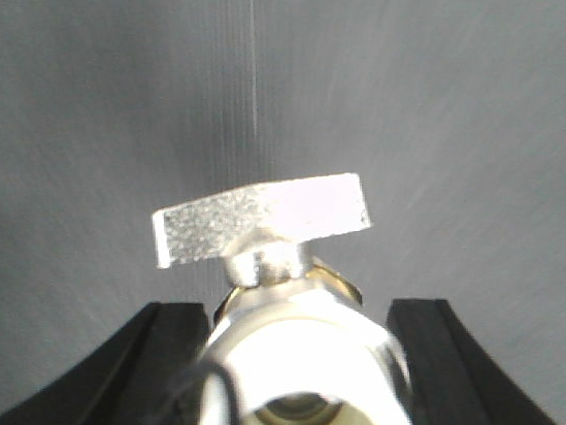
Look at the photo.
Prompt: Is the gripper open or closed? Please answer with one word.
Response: Open

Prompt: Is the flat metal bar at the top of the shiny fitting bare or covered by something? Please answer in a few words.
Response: Bare and uncovered

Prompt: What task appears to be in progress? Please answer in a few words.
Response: Approaching or manipulating a metal valve

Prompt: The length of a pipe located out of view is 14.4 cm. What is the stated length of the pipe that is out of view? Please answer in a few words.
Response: 14.4 cm

Prompt: What is the distance between the camera and the point at [90, 290]?
Response: 23.3 cm

